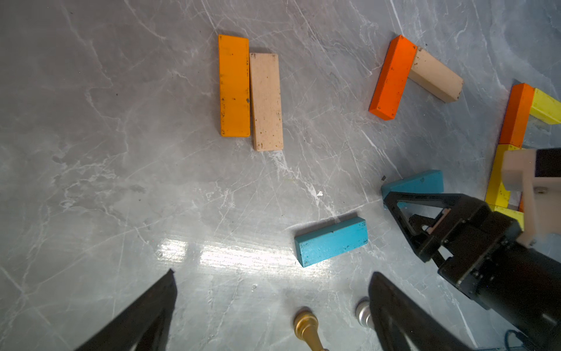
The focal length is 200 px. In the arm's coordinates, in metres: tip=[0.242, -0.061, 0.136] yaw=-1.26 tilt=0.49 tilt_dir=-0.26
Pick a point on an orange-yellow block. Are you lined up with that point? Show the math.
Orange-yellow block: pixel (232, 45)
Spot straight below the gripper: (242, 215)
Gap right in the picture ~ -0.009 m
Gap up in the picture ~ 0.157 m
Picture right, in the arm's axes = (cos(yaw), sin(yaw)) = (cos(-1.26), sin(-1.26)) = (0.306, -0.952)
Picture up, in the arm's axes = (-sin(yaw), cos(yaw)) = (0.952, 0.306)
Move = gap right * picture right + gap up * picture up = -0.009 * (0.306, -0.952) + 0.157 * (0.952, 0.306) = (0.147, 0.057) m
Goal = tip + move = (0.242, -0.061) + (0.147, 0.057) = (0.389, -0.004) m
Distance to move = sqrt(0.147**2 + 0.057**2) = 0.158 m
Lined up (within 0.02 m)? 0.158 >= 0.02, so no
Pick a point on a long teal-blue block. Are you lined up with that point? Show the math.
Long teal-blue block: pixel (339, 238)
Spot straight below the gripper: (242, 215)
Gap right in the picture ~ 0.112 m
Gap up in the picture ~ -0.030 m
Picture right, in the arm's axes = (cos(yaw), sin(yaw)) = (cos(-1.26), sin(-1.26)) = (0.306, -0.952)
Picture up, in the arm's axes = (-sin(yaw), cos(yaw)) = (0.952, 0.306)
Move = gap right * picture right + gap up * picture up = 0.112 * (0.306, -0.952) + (-0.030) * (0.952, 0.306) = (0.006, -0.116) m
Goal = tip + move = (0.242, -0.061) + (0.006, -0.116) = (0.248, -0.177) m
Distance to move = sqrt(0.006**2 + (-0.116)**2) = 0.116 m
Lined up (within 0.02 m)? 0.116 >= 0.02, so no
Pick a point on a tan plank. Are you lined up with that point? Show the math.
Tan plank: pixel (263, 62)
Spot straight below the gripper: (242, 215)
Gap right in the picture ~ 0.021 m
Gap up in the picture ~ 0.146 m
Picture right, in the arm's axes = (cos(yaw), sin(yaw)) = (cos(-1.26), sin(-1.26)) = (0.306, -0.952)
Picture up, in the arm's axes = (-sin(yaw), cos(yaw)) = (0.952, 0.306)
Move = gap right * picture right + gap up * picture up = 0.021 * (0.306, -0.952) + 0.146 * (0.952, 0.306) = (0.145, 0.025) m
Goal = tip + move = (0.242, -0.061) + (0.145, 0.025) = (0.387, -0.036) m
Distance to move = sqrt(0.145**2 + 0.025**2) = 0.147 m
Lined up (within 0.02 m)? 0.147 >= 0.02, so no
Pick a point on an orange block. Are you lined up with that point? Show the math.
Orange block: pixel (402, 51)
Spot straight below the gripper: (242, 215)
Gap right in the picture ~ 0.190 m
Gap up in the picture ~ 0.176 m
Picture right, in the arm's axes = (cos(yaw), sin(yaw)) = (cos(-1.26), sin(-1.26)) = (0.306, -0.952)
Picture up, in the arm's axes = (-sin(yaw), cos(yaw)) = (0.952, 0.306)
Move = gap right * picture right + gap up * picture up = 0.190 * (0.306, -0.952) + 0.176 * (0.952, 0.306) = (0.226, -0.127) m
Goal = tip + move = (0.242, -0.061) + (0.226, -0.127) = (0.468, -0.188) m
Distance to move = sqrt(0.226**2 + (-0.127)**2) = 0.259 m
Lined up (within 0.02 m)? 0.259 >= 0.02, so no
